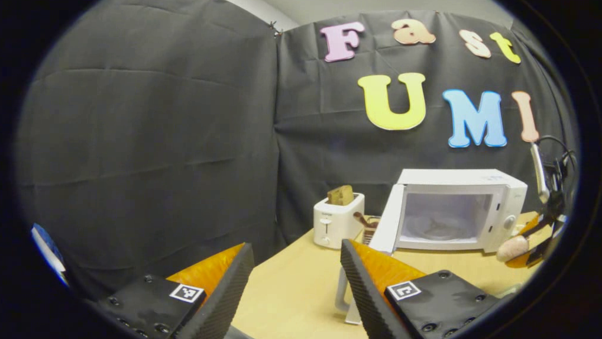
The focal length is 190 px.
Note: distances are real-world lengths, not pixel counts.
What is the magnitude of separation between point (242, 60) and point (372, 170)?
3.047 ft

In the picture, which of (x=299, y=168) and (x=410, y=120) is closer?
(x=410, y=120)

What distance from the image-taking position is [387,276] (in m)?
0.082

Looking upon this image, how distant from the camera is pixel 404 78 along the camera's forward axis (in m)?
0.746

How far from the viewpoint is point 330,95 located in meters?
0.944

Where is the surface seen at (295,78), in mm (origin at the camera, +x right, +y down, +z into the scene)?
(-31, -618, 1017)

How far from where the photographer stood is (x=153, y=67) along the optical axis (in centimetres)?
42.2

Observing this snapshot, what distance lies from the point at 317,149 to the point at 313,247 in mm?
585

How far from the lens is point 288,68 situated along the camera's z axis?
1.028m

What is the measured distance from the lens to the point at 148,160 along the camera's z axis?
48.1 cm

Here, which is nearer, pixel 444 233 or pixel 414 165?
pixel 444 233

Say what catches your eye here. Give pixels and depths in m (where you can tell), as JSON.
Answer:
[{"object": "white toaster", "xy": [338, 218], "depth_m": 0.576}, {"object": "brown-striped cup", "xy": [369, 232], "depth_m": 0.573}, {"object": "white microwave", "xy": [458, 210]}]

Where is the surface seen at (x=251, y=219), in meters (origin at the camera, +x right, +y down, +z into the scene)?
(-0.251, 0.295, 0.912)

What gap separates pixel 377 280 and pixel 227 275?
0.084 m

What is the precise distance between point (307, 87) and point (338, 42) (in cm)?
41.3

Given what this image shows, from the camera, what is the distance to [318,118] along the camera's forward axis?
3.232 feet

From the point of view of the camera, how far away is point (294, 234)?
3.754ft

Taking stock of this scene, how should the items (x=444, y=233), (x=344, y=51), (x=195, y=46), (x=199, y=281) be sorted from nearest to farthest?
1. (x=199, y=281)
2. (x=444, y=233)
3. (x=195, y=46)
4. (x=344, y=51)
